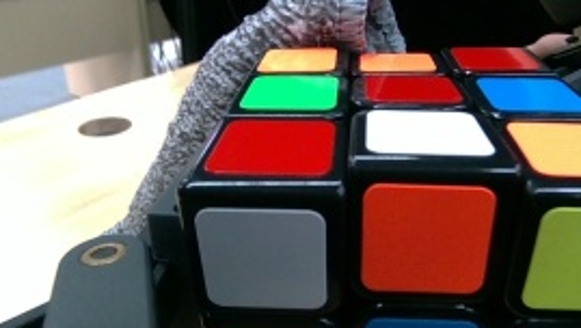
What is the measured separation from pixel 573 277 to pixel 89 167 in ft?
1.34

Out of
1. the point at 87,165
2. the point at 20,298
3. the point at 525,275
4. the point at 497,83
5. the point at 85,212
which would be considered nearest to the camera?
the point at 525,275

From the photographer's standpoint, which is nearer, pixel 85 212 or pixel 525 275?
pixel 525 275

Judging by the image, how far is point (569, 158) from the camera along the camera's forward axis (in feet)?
0.20

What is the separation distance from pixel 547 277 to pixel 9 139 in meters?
0.50

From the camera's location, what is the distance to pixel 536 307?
0.06 meters

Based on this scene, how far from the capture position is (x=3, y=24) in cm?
154.1

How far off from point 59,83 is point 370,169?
2051 mm

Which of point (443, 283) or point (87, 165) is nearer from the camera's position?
point (443, 283)

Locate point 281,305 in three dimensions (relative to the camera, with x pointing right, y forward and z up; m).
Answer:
(-0.001, 0.070, -0.021)

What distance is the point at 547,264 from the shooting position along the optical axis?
0.200 ft

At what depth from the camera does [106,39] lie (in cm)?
183.3

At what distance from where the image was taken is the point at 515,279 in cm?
6.3

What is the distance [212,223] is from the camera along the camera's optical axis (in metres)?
0.07

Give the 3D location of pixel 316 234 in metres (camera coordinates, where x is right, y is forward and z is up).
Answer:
(0.004, 0.064, -0.010)

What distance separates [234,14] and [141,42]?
59.0 cm

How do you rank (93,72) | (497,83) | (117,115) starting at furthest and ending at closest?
(93,72)
(117,115)
(497,83)

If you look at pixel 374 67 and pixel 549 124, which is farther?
pixel 374 67

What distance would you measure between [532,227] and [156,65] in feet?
6.74

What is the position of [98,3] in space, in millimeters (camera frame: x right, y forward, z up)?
(-682, 1757, 579)

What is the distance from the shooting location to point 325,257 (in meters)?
0.07

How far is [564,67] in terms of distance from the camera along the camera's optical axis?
16.0 centimetres
